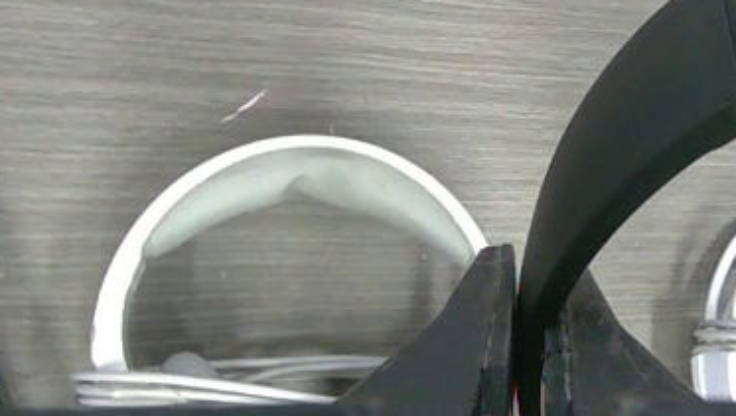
<question>What's the distance to point (439, 273) from the camera position in inches?</question>
<answer>17.4 inches from the camera.</answer>
<question>Tell which is farther away: point (648, 387) or point (194, 10).</question>
<answer>I'd go with point (194, 10).</answer>
<question>Find the depth of point (439, 407). Report lengths in inches.</question>
<answer>3.3 inches.</answer>
<question>Tell me the distance from the viewpoint to point (287, 298). Report lengths in inches.</question>
<answer>Point (287, 298) sits about 17.0 inches away.</answer>
<question>How far do you reckon point (214, 371) is from point (439, 407) in inches?</question>
<answer>About 12.5 inches, straight-line.</answer>
<question>Point (648, 387) to point (194, 10), how far in inches?</question>
<answer>Around 14.6 inches, point to point.</answer>
<question>Please report the distance between the lens and point (214, 371). Report lengths in inches.</question>
<answer>Looks like 15.3 inches.</answer>
